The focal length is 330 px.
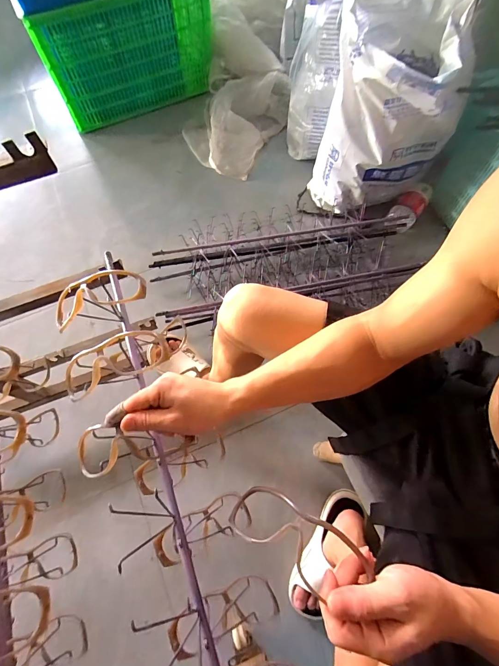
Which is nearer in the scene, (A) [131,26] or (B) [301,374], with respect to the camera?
(B) [301,374]

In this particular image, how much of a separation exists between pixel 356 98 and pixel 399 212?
1.327 feet

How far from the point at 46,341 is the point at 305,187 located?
1035mm

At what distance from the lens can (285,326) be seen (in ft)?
1.534

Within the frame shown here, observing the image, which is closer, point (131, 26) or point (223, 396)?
point (223, 396)

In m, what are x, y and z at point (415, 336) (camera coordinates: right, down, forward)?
(0.173, 0.004, 0.354)

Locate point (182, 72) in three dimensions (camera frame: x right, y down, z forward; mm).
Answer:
(-330, -1271, 1603)

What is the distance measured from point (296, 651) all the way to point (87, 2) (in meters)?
1.984

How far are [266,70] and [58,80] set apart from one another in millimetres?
971

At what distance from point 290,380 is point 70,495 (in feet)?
2.222

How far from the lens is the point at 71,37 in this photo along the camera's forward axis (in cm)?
120.0

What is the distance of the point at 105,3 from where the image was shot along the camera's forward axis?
3.861 ft

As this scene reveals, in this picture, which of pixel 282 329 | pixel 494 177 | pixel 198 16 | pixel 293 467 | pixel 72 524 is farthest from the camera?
pixel 198 16

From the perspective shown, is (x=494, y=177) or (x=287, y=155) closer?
(x=494, y=177)

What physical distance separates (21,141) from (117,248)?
780 millimetres

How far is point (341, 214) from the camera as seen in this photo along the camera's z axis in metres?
1.124

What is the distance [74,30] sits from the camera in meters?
1.199

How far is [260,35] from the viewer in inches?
69.78

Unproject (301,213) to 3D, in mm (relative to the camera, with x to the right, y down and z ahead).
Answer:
(177, -412, 1156)

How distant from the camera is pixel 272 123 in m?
1.428

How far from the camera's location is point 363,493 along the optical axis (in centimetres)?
58.2

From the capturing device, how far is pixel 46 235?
1141 mm

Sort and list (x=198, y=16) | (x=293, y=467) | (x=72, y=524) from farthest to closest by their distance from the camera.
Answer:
1. (x=198, y=16)
2. (x=293, y=467)
3. (x=72, y=524)
